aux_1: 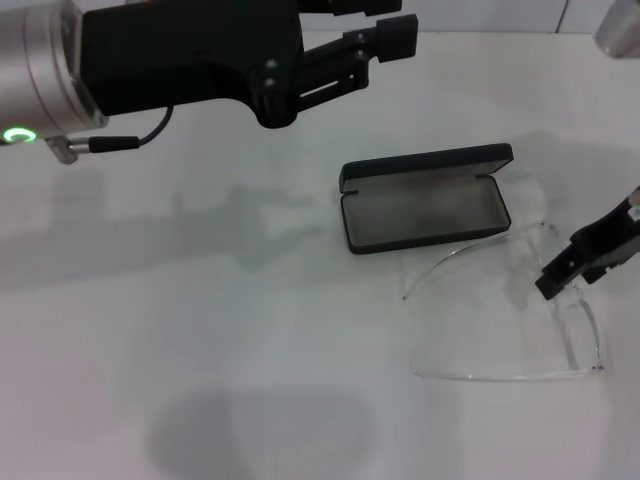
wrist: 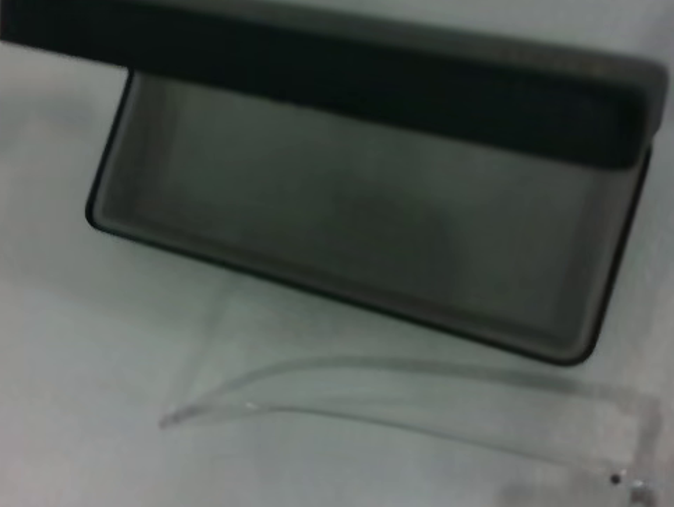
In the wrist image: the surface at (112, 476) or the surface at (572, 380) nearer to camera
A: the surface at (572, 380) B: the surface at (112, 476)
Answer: A
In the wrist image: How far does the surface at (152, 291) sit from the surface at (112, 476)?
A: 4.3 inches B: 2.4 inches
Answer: B
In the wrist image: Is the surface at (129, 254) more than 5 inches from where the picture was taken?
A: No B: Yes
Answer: B
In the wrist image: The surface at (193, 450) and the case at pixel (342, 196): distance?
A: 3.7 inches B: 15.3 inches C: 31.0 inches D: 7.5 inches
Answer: A
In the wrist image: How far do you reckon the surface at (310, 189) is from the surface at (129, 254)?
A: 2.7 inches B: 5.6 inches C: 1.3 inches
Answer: A
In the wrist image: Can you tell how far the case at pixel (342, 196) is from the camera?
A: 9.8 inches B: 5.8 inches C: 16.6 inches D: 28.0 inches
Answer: A
